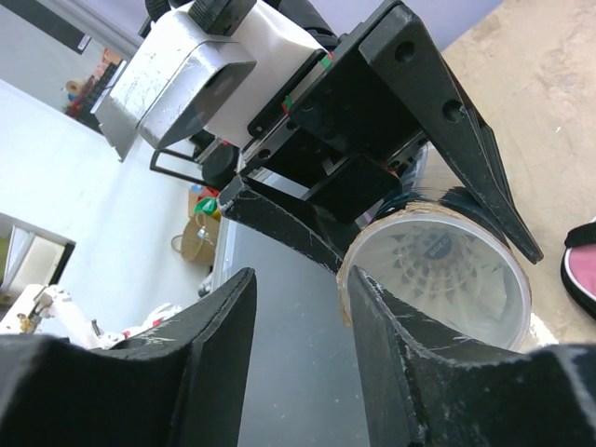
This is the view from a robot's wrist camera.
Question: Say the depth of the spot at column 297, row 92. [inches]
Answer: approximately 6.4 in

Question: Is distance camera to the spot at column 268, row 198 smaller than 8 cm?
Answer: no

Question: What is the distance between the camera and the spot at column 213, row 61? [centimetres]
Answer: approximately 12.4 cm

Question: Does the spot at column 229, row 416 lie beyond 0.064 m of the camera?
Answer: yes

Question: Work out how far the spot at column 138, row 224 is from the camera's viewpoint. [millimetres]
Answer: approximately 2491 mm

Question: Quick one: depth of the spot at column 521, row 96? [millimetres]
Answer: approximately 469 mm

